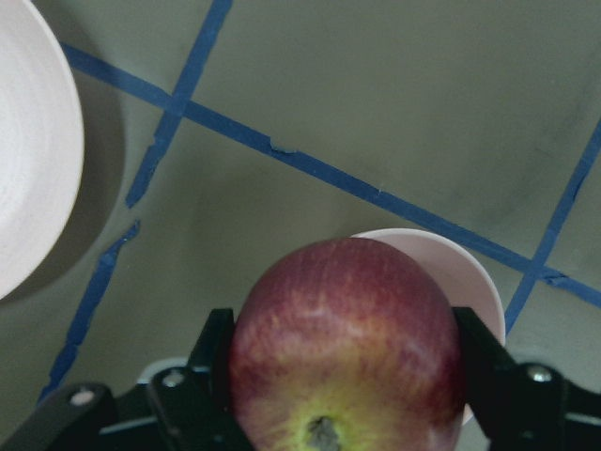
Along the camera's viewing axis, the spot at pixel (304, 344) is 4.8 inches out.
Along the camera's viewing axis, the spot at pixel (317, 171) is 10.1 inches out.
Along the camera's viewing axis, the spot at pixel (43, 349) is 9.8 inches out.
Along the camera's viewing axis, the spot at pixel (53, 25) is 9.0 inches out.
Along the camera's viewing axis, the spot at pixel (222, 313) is 5.8 inches out.
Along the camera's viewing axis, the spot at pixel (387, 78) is 10.0 inches out.
